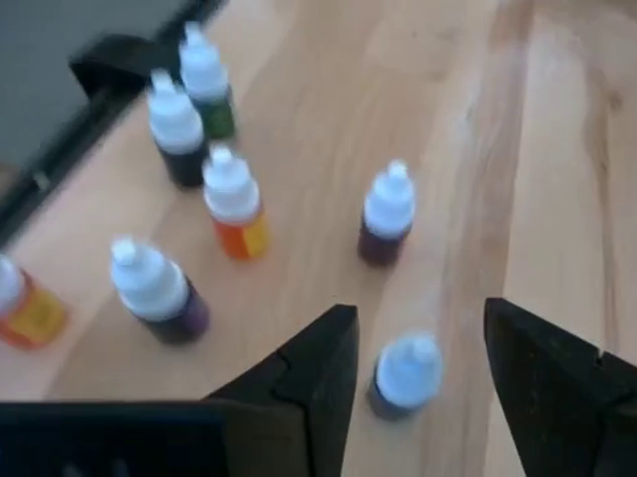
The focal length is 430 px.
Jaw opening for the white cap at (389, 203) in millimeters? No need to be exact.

16mm

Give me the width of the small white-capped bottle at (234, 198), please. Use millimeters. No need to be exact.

17mm

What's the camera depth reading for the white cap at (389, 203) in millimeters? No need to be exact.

142mm

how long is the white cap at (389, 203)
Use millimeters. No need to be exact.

25mm

